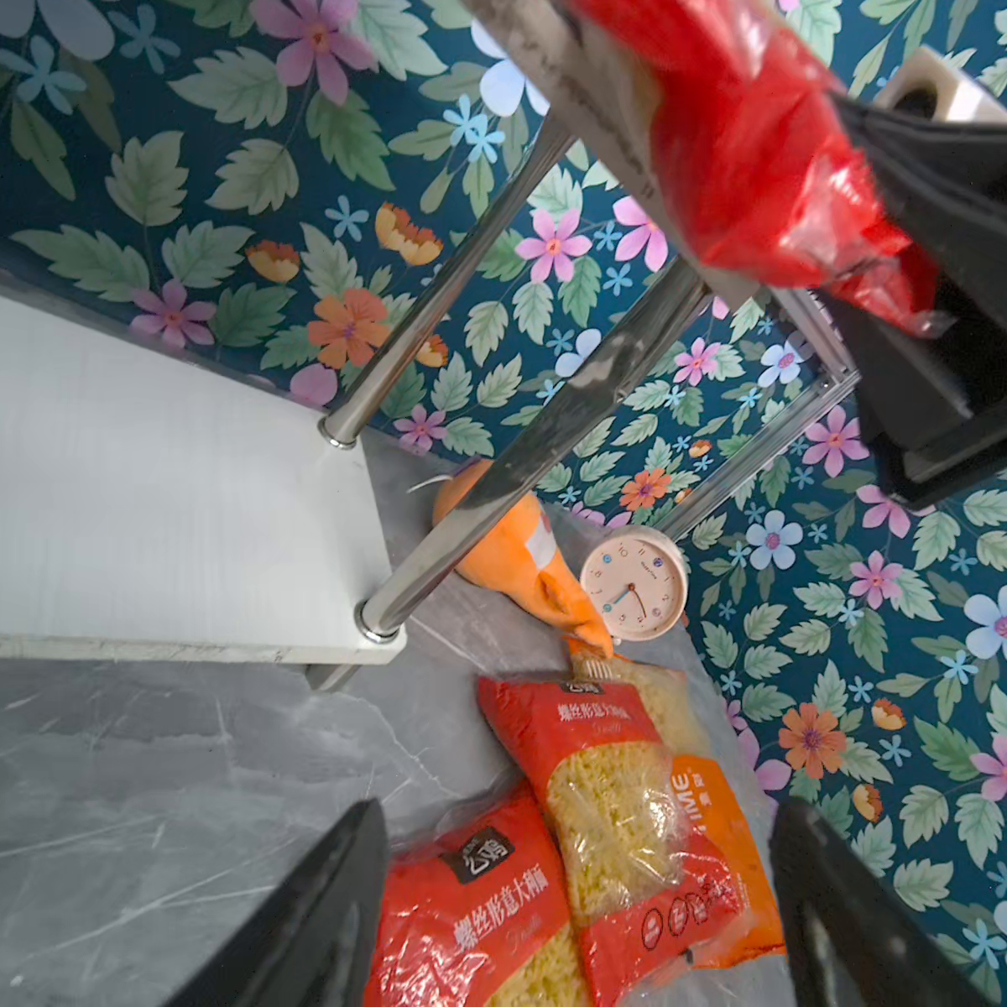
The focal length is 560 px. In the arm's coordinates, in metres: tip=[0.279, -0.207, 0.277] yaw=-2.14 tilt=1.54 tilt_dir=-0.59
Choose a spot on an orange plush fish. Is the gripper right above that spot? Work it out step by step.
Orange plush fish: pixel (509, 550)
Where the gripper would land: below the image
Error right in the image ≈ 0.076 m
Error up in the image ≈ 0.361 m
Image right, in the arm's axes = (cos(yaw), sin(yaw)) = (cos(-2.14), sin(-2.14)) = (-0.539, -0.842)
Image up, in the arm's axes = (-sin(yaw), cos(yaw)) = (0.842, -0.539)
Move = error right × image right + error up × image up = 0.076 × (-0.539, -0.842) + 0.361 × (0.842, -0.539) = (0.263, -0.259) m
Target = tip + move = (0.279, -0.207) + (0.263, -0.259) = (0.542, -0.466) m
Distance to move = √(0.263² + (-0.259)²) = 0.369 m
Lined up (within 0.02 m)? 0.369 ≥ 0.02, so no
